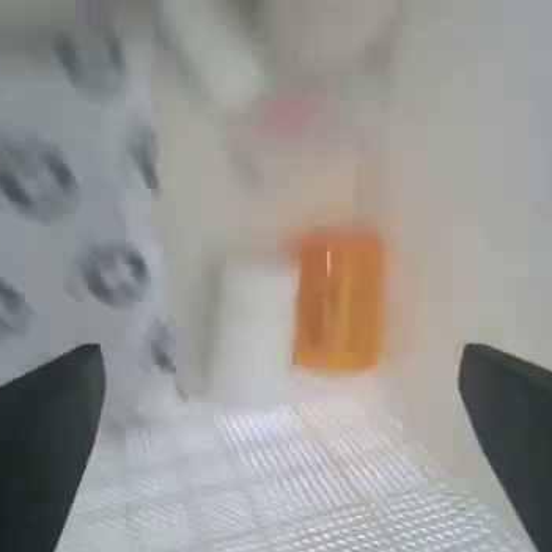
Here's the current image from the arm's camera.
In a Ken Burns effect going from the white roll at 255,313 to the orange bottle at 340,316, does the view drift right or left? Right
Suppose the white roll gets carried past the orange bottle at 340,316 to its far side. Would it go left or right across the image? Right
